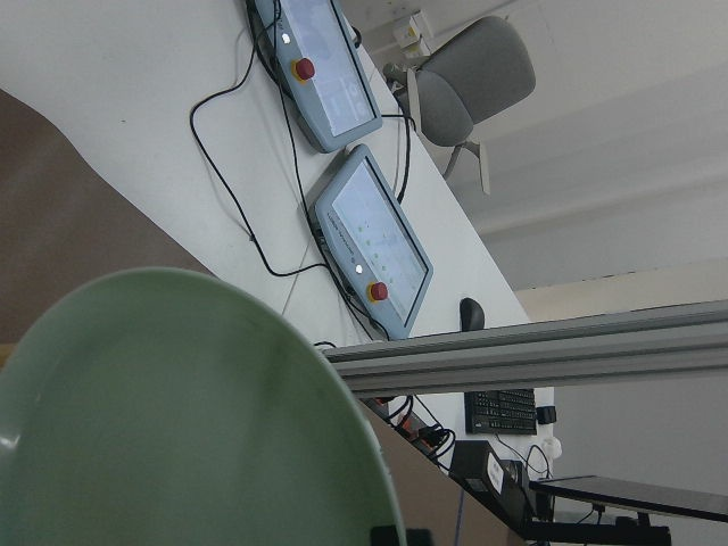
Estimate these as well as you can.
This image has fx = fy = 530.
direct distance the surface at (501,295)–the surface at (562,272) ... 1.05 m
the surface at (562,272) vs the surface at (501,295) depth delta ... 0.91 m
the surface at (590,44) depth (from camera) ... 2.08 m
